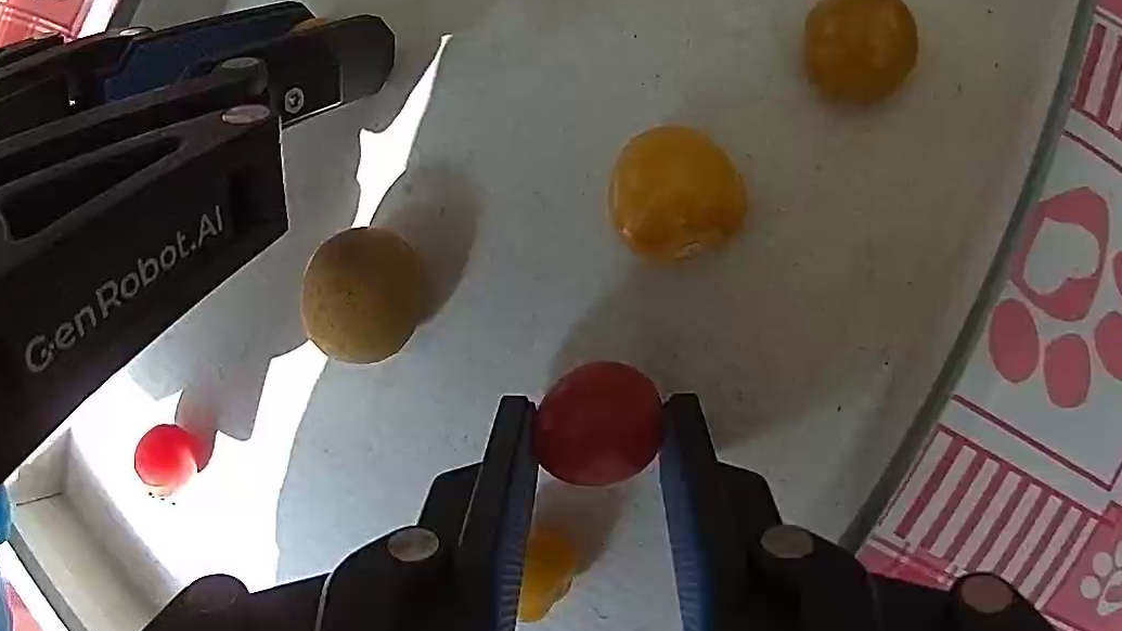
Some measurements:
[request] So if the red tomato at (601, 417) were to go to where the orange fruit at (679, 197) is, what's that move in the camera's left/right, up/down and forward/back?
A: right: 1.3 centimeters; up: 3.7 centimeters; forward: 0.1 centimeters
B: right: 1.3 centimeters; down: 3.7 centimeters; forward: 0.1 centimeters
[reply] A
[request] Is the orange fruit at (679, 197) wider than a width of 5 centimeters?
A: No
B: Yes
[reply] A
